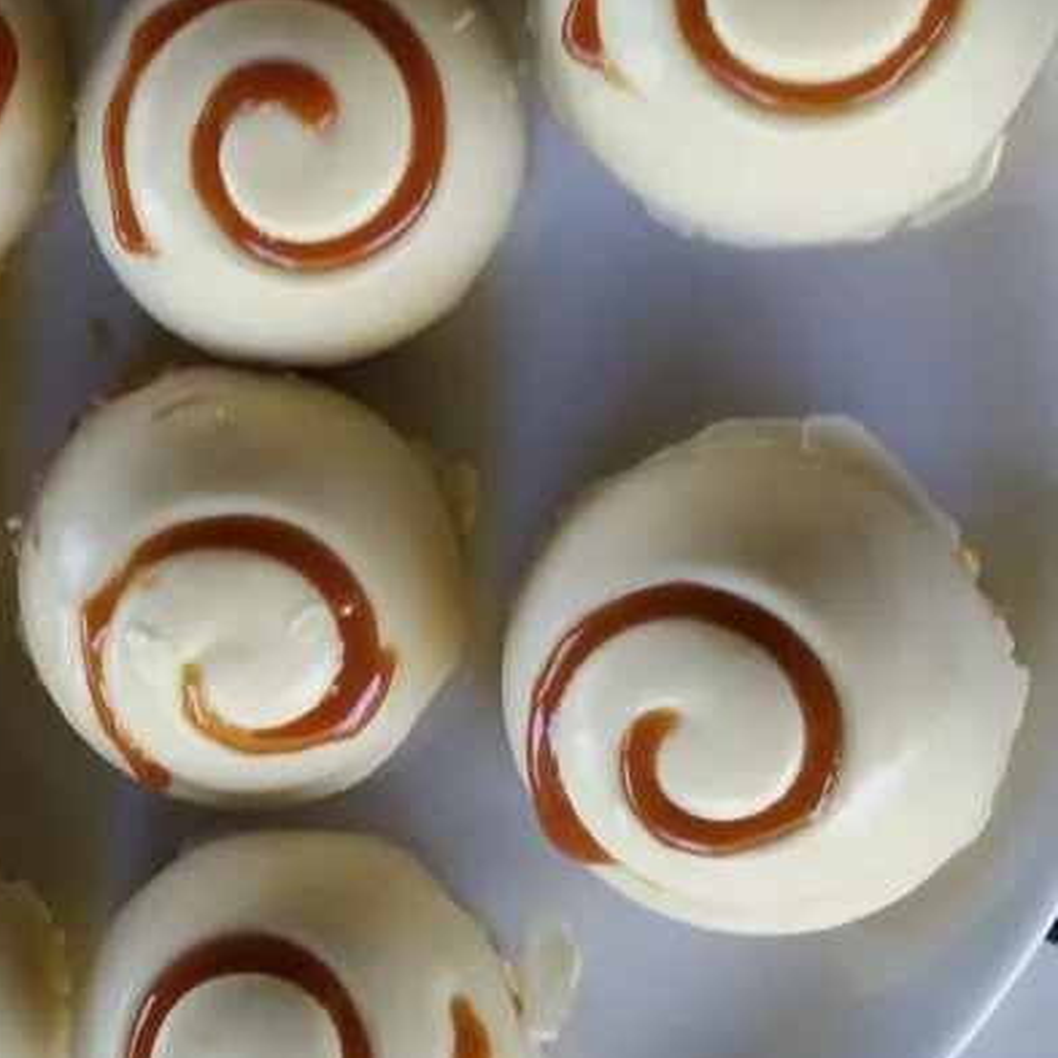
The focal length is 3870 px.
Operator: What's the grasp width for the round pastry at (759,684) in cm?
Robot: 5.3
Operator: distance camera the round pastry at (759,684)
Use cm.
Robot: 40.3
